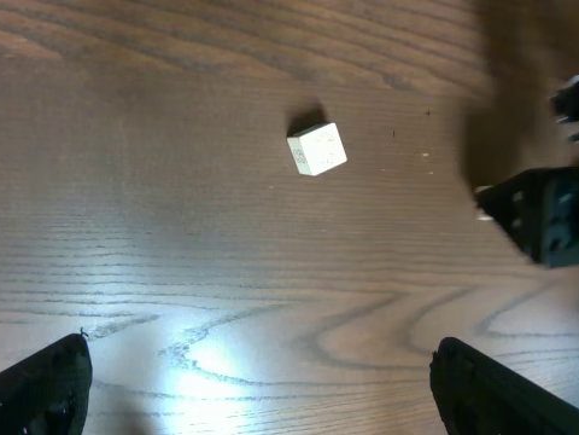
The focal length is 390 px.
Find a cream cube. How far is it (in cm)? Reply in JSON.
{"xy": [314, 144], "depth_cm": 28.1}
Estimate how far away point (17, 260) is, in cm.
26.6
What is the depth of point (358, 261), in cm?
34.2
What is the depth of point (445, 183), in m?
0.36
